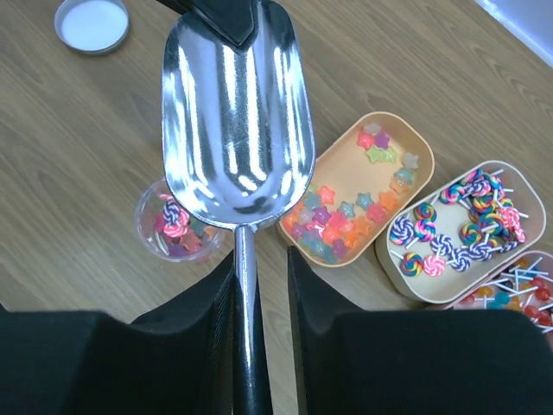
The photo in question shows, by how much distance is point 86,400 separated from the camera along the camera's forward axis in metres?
0.034

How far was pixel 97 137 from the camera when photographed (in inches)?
15.27

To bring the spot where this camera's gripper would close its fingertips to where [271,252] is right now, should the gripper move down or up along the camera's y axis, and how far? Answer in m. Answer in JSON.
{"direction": "down", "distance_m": 0.029}

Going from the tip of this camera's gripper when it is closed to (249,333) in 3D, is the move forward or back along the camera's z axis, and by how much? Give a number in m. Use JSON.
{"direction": "back", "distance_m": 0.046}

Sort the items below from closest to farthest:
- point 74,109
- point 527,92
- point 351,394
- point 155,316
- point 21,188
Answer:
point 351,394 < point 155,316 < point 21,188 < point 74,109 < point 527,92

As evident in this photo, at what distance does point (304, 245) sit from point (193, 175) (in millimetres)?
244

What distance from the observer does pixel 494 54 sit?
1.540 ft

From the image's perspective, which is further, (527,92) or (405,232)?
(527,92)

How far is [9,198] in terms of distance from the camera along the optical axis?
0.363 meters

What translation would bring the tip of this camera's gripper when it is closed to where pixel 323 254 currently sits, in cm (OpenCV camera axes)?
(5.5, 3.0, 22.1)

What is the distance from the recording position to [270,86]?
151 mm

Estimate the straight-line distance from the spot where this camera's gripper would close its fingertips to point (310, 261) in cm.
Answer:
20.8

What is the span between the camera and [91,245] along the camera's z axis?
0.360 m

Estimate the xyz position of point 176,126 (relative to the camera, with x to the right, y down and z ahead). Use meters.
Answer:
(-0.044, -0.035, 0.145)

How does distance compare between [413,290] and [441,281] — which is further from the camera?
[441,281]

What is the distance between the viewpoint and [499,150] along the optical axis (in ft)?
1.427

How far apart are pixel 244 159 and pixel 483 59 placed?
1.570 feet

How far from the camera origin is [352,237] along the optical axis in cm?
37.9

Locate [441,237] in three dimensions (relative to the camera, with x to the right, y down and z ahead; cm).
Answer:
(18.9, 3.2, 39.0)

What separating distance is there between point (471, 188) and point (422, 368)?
0.410m

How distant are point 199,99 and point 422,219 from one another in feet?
1.040

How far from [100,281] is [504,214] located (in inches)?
17.57

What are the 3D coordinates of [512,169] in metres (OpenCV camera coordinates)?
(0.266, -0.045, 0.381)

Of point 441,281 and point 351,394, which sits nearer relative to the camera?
point 351,394

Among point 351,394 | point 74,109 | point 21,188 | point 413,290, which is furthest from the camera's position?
point 74,109

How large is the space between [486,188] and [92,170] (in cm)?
44.5

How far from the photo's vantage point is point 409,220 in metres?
0.386
